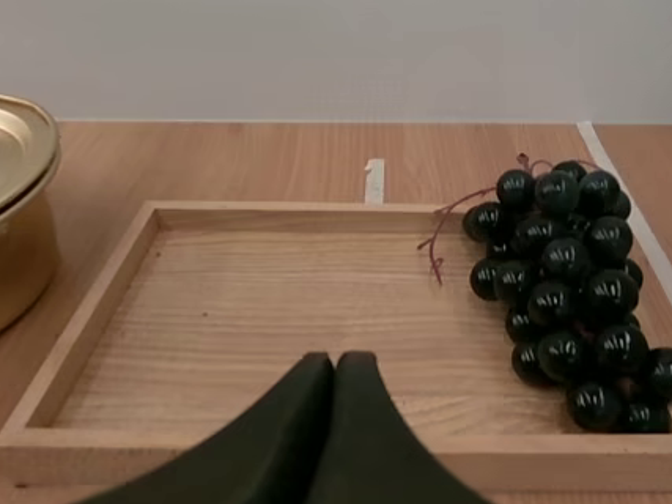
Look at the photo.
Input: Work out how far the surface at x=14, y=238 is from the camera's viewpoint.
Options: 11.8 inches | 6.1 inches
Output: 11.8 inches
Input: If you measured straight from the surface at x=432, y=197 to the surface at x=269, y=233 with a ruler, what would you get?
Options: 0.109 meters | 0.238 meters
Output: 0.109 meters
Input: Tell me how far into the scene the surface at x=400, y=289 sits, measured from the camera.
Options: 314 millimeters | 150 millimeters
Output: 314 millimeters
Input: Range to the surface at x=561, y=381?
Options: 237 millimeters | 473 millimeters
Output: 237 millimeters
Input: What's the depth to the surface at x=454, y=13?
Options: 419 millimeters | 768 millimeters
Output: 419 millimeters
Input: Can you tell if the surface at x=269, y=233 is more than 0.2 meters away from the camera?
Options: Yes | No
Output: Yes
